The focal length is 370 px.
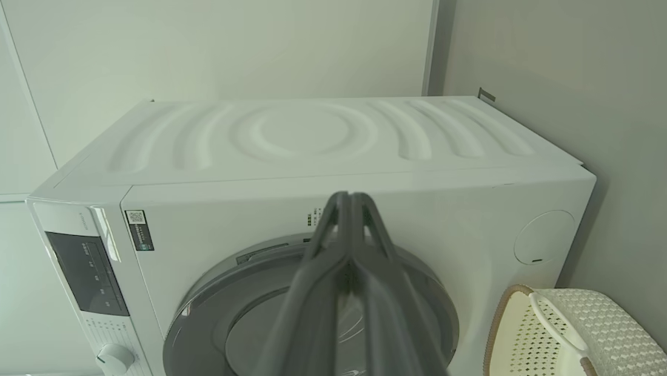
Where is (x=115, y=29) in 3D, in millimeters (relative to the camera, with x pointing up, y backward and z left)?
(392, -865, 539)

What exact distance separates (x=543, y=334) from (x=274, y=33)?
89.5 centimetres

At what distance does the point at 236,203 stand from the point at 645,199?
543 millimetres

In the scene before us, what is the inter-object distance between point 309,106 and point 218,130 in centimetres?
18.6

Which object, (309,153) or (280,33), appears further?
(280,33)

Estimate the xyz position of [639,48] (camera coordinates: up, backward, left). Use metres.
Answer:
(0.192, -0.475, -0.423)

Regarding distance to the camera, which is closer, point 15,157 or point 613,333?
point 613,333

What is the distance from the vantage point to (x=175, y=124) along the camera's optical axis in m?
0.60

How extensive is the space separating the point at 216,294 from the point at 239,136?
23.9cm

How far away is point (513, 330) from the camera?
621 millimetres

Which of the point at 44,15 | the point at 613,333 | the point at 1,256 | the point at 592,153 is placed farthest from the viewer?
the point at 1,256

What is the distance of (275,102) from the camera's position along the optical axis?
2.269 feet

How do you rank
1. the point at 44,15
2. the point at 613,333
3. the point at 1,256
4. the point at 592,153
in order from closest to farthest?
the point at 613,333
the point at 592,153
the point at 44,15
the point at 1,256

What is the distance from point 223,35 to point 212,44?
37 mm

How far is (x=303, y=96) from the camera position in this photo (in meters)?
1.02

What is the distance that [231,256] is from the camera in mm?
467

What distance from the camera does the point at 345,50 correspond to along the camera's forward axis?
0.98 meters

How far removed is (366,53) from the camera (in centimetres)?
98.9

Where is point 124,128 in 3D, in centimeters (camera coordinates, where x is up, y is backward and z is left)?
(9.8, -59.0, 34.5)

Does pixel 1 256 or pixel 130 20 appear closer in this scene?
pixel 130 20

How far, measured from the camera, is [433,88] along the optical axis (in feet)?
3.57

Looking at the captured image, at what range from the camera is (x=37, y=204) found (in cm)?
40.8

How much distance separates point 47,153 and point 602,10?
4.135 ft
